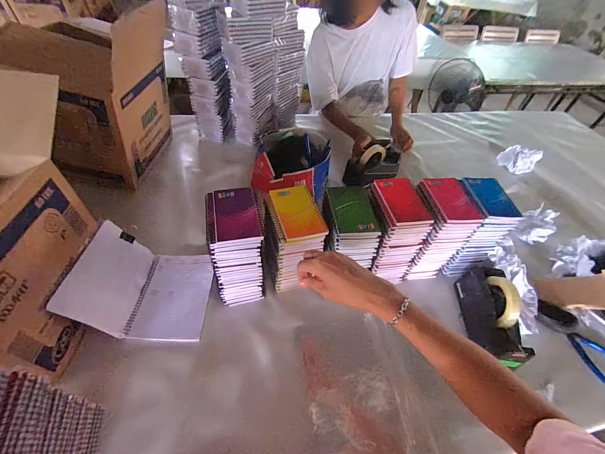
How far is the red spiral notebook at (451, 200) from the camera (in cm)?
60.6
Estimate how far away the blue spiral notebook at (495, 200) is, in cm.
64.2
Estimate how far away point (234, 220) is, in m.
0.514
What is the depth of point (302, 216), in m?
0.535
